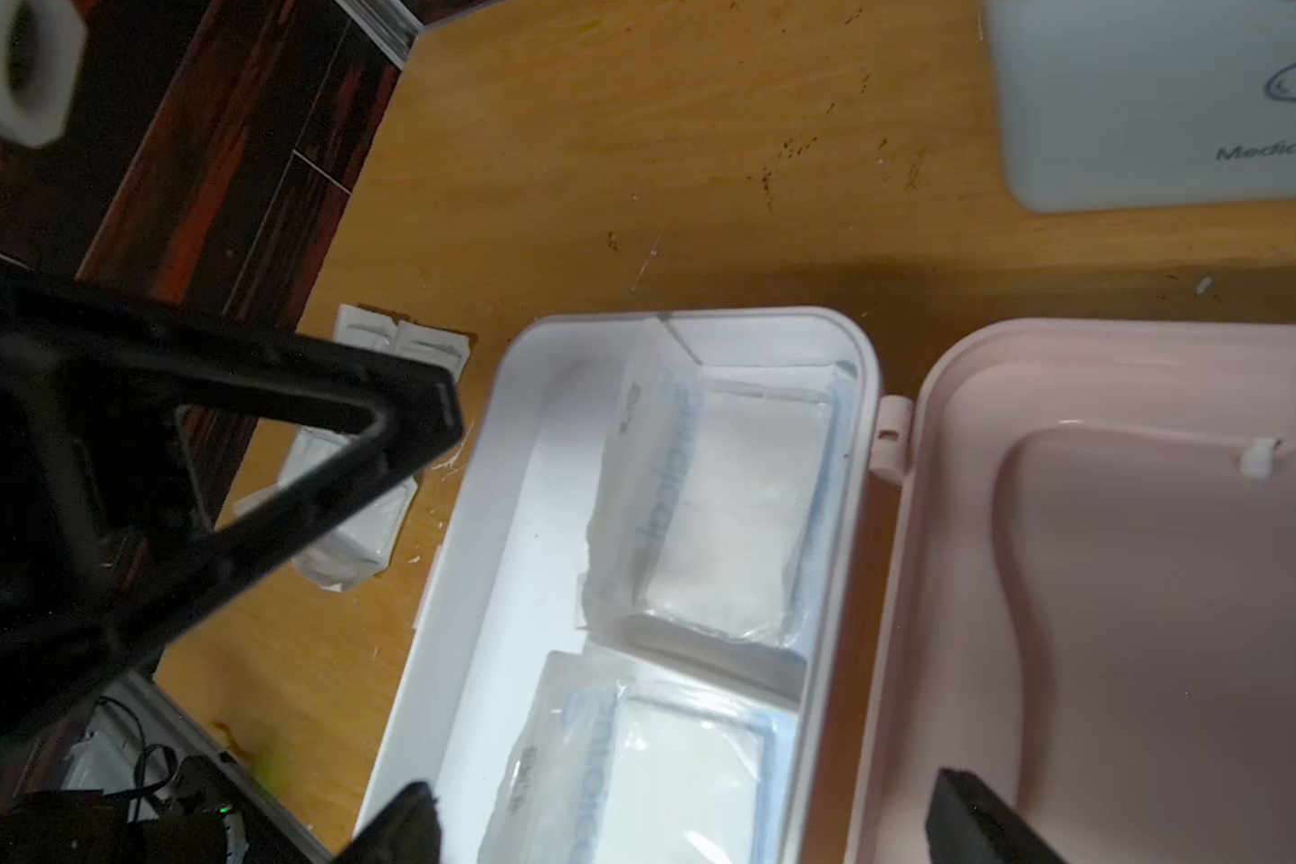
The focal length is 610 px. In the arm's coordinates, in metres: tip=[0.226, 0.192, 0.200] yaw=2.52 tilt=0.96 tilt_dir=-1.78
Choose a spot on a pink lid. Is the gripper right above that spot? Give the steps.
Pink lid: at (1205, 631)
Going straight down, the gripper lands at: (814, 782)
Gap right in the picture ≈ 0.091 m
Gap up in the picture ≈ 0.033 m
Picture right, in the arm's axes = (cos(yaw), sin(yaw)) = (cos(2.52), sin(2.52)) = (-0.813, 0.582)
Picture up, in the arm's axes = (-sin(yaw), cos(yaw)) = (-0.582, -0.813)
Move = gap right × picture right + gap up × picture up = 0.091 × (-0.813, 0.582) + 0.033 × (-0.582, -0.813) = (-0.093, 0.026) m
New position = tip + move = (0.226, 0.192) + (-0.093, 0.026) = (0.133, 0.218) m
Length of the move = √((-0.093)² + 0.026²) = 0.097 m
Lined up (within 0.02 m)? 0.097 ≥ 0.02, so no
